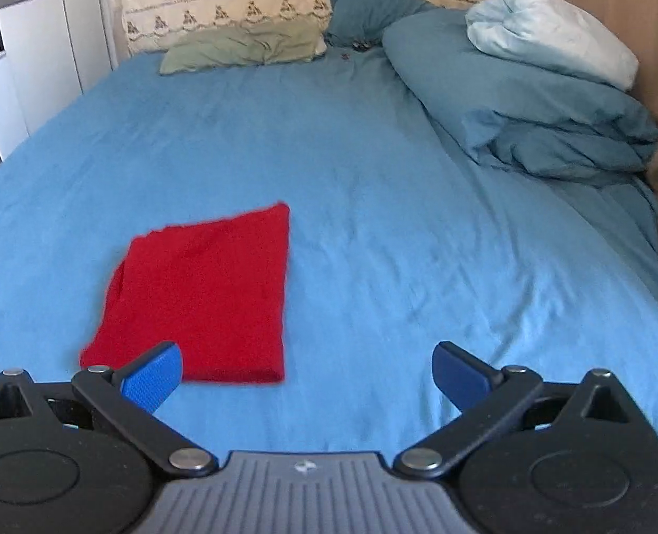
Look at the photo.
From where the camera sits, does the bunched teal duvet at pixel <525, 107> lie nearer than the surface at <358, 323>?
No.
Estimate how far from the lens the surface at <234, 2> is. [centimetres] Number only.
144.2
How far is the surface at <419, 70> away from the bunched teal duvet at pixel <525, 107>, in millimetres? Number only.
370
